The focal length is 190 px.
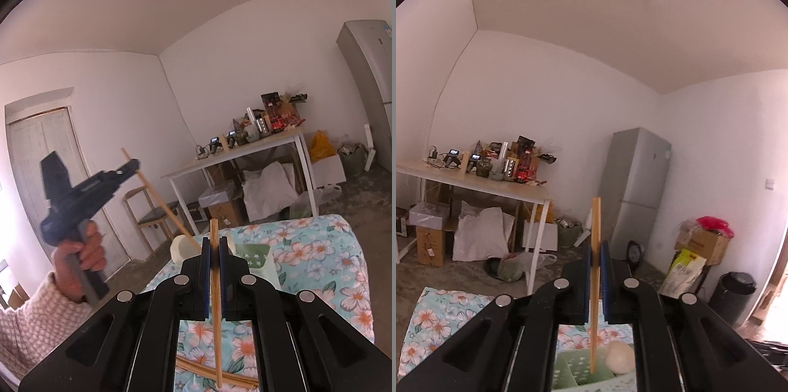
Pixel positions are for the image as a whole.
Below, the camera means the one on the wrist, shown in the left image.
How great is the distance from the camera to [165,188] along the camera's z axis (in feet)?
7.560

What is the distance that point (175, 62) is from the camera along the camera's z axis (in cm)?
242.0

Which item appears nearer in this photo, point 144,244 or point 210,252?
point 210,252

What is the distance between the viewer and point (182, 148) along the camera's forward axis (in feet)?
8.719

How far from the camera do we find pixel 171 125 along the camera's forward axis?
2.579 meters

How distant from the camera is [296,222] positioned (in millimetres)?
479

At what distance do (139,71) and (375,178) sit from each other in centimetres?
334.0

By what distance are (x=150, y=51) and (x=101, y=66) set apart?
3.149 ft

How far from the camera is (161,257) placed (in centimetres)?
178.7

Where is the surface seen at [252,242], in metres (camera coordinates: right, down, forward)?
(0.157, 0.133, 0.493)

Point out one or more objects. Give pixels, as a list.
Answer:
- loose chopsticks [195,369]

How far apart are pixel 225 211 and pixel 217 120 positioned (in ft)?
4.751

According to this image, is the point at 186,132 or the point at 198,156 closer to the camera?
the point at 198,156

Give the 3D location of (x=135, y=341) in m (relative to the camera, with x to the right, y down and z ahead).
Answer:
(-0.027, 0.058, 0.055)

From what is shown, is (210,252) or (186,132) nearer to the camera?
(210,252)

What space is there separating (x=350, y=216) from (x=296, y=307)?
1.472m

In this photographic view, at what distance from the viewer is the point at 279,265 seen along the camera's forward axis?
0.365 metres

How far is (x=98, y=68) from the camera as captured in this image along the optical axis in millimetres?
1742
